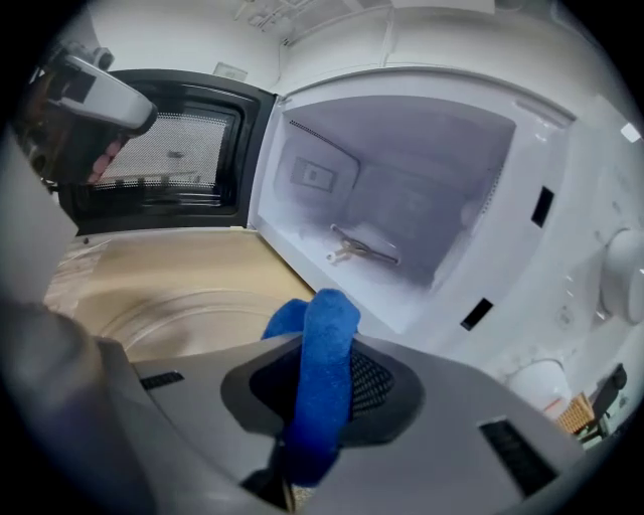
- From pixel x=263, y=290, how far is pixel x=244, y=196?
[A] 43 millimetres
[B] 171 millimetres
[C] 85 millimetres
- [B]
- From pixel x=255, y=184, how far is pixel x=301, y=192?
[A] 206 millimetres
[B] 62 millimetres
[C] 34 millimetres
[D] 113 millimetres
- [D]
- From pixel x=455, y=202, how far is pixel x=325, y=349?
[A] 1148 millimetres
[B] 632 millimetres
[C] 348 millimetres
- [C]
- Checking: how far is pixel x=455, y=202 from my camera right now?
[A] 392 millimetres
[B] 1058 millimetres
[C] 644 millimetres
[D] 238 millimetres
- [D]
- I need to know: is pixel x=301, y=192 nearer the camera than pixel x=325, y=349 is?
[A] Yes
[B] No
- [B]
